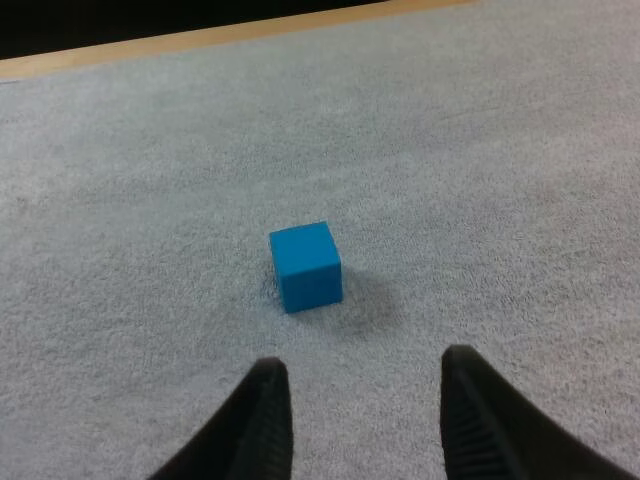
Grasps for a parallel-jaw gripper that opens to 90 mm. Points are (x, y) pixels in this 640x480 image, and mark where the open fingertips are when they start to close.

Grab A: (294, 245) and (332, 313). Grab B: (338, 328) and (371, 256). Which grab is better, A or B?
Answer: A

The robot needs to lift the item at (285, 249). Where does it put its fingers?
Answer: [[262, 288], [352, 267]]

